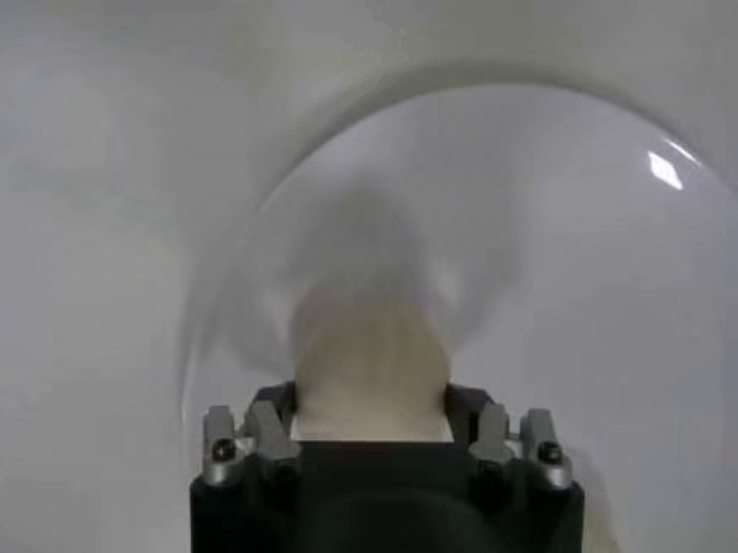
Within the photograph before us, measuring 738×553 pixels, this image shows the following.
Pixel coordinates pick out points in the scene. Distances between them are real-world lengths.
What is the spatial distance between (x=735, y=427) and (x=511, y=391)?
0.424 feet

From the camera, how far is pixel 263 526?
0.411 ft

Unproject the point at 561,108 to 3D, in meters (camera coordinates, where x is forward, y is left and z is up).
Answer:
(0.251, -0.096, 0.084)

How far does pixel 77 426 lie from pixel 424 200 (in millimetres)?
201

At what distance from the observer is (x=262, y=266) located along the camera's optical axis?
0.762ft

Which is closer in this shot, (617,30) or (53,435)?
(53,435)

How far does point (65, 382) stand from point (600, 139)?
0.960 feet

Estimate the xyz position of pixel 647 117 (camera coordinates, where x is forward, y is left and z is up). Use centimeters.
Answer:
(27.5, -15.2, 8.7)

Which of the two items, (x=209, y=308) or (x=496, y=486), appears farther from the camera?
(x=209, y=308)

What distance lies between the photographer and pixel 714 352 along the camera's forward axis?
27.3 centimetres

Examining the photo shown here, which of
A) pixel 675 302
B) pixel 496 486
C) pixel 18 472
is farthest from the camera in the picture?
pixel 675 302

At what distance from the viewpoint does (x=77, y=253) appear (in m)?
0.233

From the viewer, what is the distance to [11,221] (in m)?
0.229

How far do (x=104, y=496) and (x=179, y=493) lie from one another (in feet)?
0.117

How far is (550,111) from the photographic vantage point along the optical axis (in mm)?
250

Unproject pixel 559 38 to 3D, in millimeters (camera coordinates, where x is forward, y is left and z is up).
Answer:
(268, -102, 128)

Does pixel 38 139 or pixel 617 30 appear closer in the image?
pixel 38 139

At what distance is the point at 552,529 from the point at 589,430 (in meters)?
0.149

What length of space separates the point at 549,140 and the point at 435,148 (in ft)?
0.194

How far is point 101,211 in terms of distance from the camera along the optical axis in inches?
9.26

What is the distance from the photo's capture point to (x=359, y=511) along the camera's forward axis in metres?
0.127

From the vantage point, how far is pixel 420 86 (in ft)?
0.844

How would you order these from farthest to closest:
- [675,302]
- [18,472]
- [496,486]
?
[675,302]
[18,472]
[496,486]
